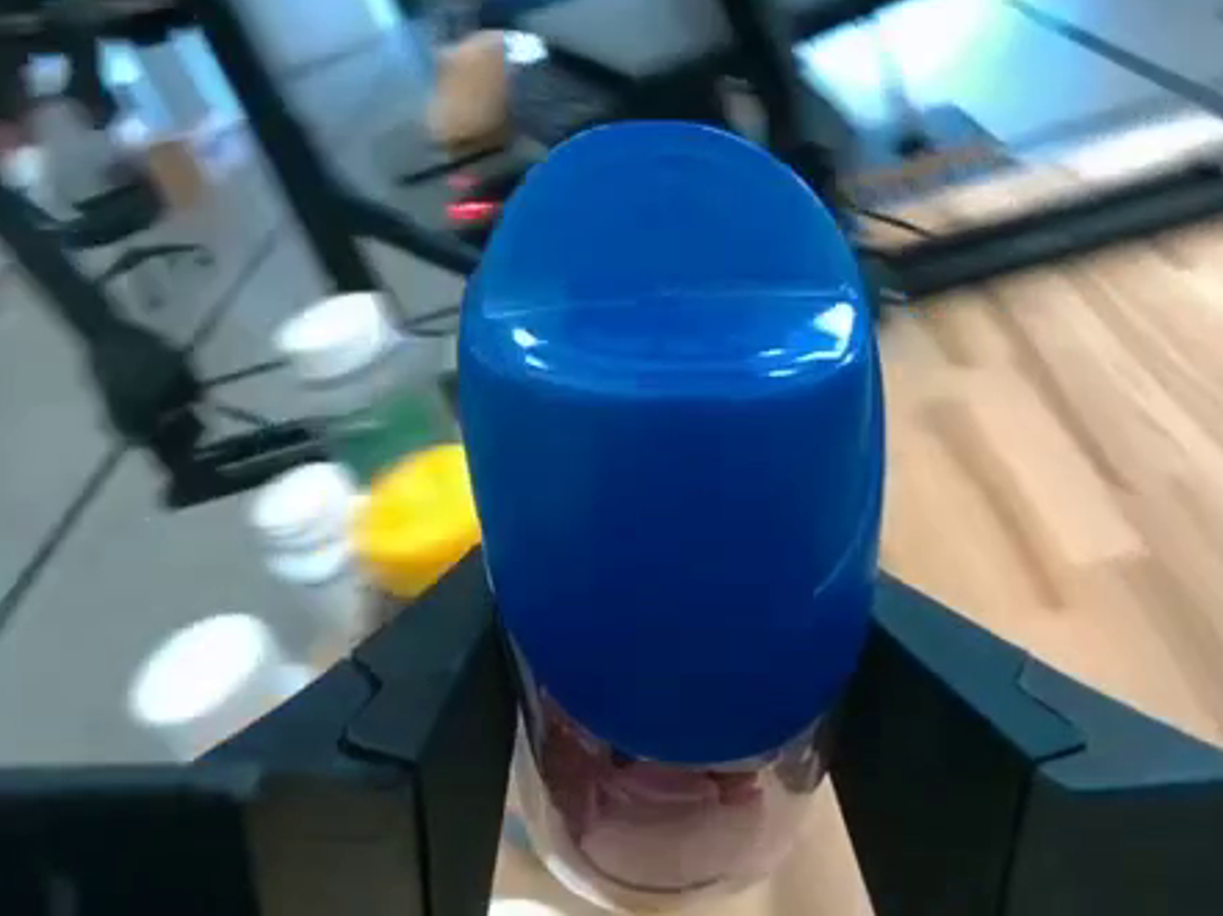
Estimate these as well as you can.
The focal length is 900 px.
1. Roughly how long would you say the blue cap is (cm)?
5.9 centimeters
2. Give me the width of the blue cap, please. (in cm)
3.5 centimeters
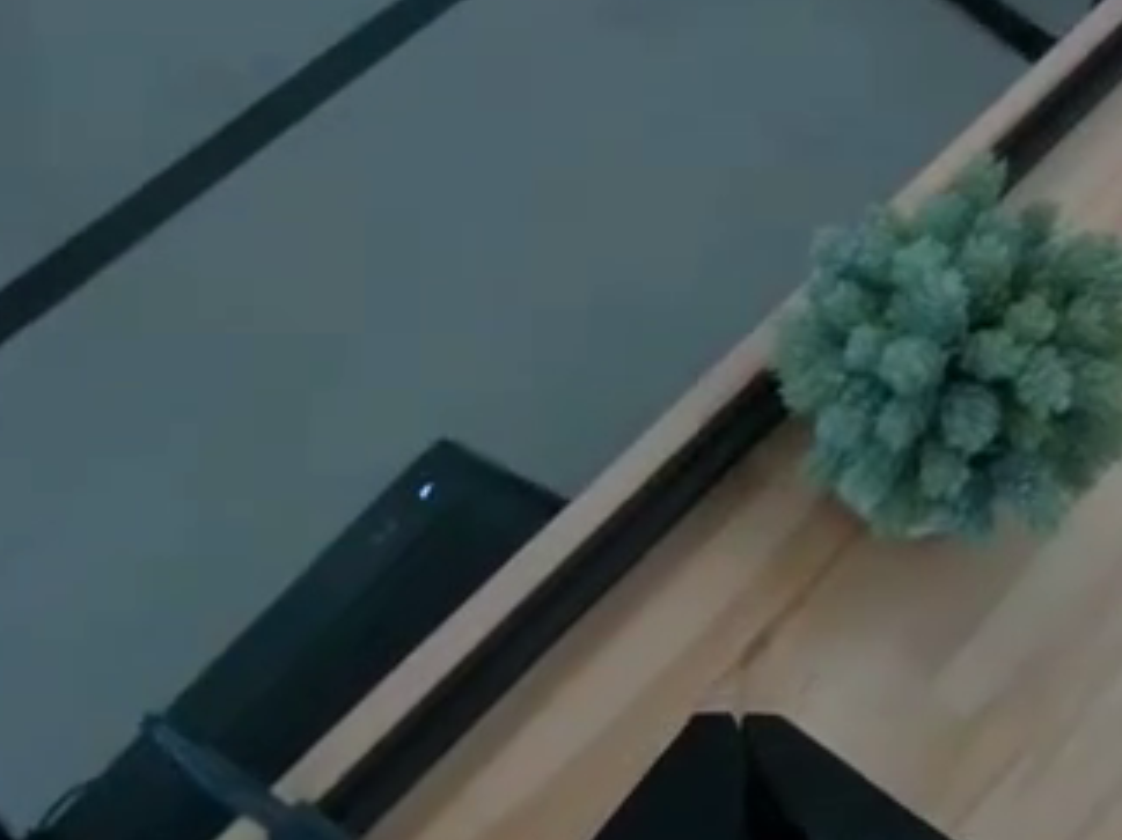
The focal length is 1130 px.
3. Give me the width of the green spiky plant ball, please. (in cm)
14.3 centimeters
